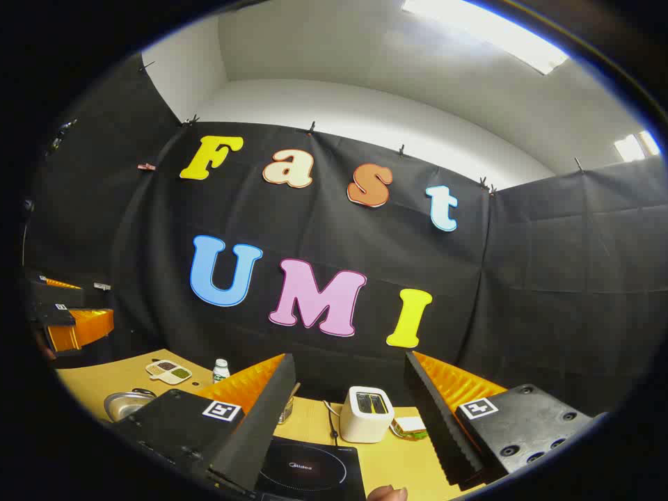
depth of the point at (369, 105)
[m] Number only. 1.469
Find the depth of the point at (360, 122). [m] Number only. 1.411
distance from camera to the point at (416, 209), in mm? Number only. 1037
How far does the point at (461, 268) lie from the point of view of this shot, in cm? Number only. 97.5
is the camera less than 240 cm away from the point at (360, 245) yes
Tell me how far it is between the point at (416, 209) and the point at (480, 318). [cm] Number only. 69.9
